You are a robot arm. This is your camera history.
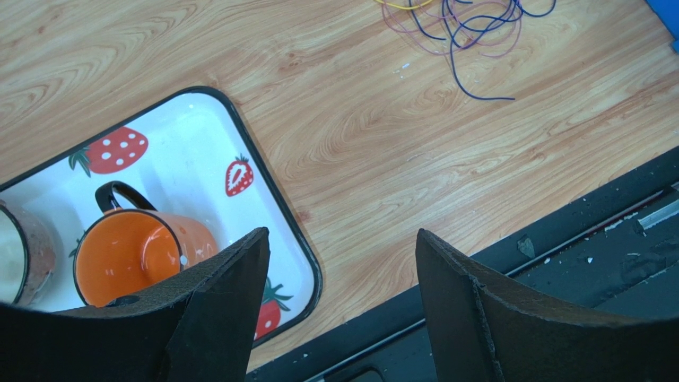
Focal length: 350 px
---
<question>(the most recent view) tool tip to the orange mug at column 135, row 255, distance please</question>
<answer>27.8 centimetres</answer>
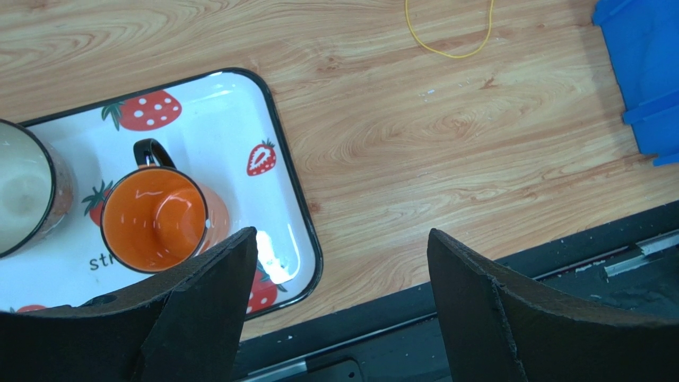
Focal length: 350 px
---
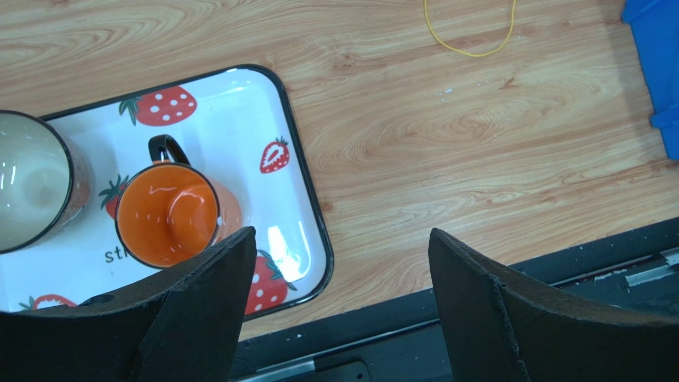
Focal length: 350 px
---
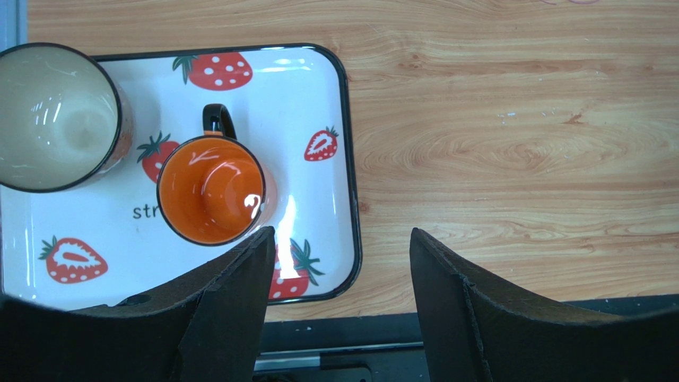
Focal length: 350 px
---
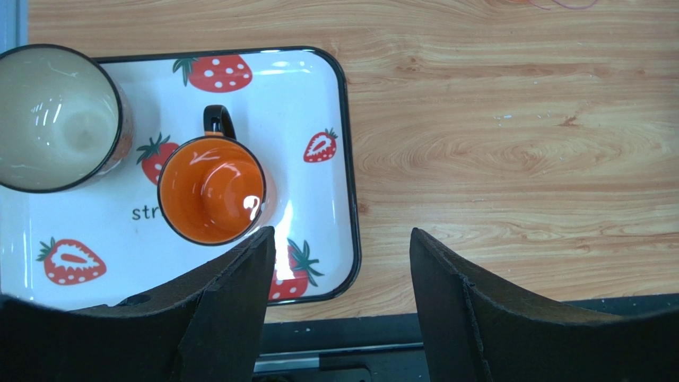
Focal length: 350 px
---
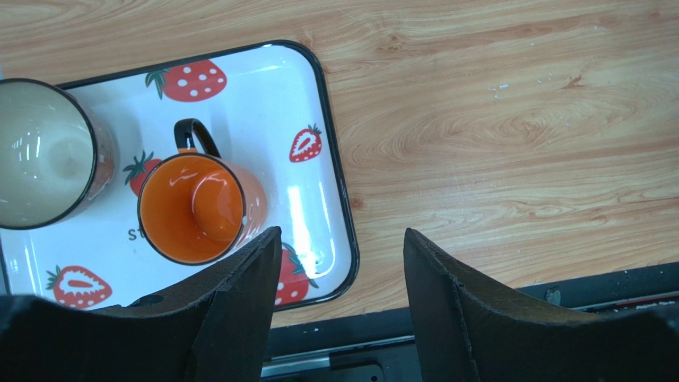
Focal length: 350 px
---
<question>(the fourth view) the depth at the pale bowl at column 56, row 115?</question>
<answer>33.5 centimetres</answer>
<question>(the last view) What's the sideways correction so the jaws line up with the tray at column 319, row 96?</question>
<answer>left 2.7 centimetres</answer>
